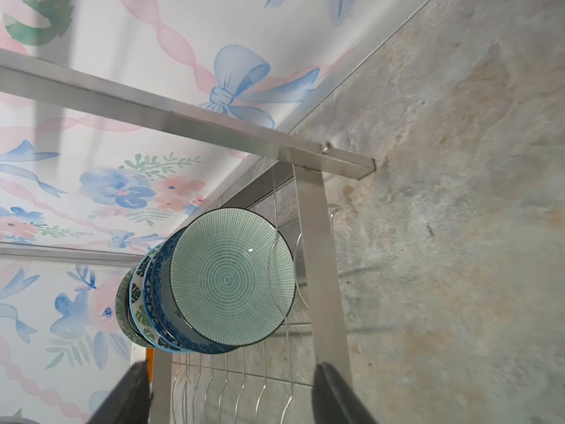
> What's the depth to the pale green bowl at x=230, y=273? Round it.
~28 cm
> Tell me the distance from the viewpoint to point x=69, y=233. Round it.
~70 cm
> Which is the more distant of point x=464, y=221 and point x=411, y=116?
point x=411, y=116
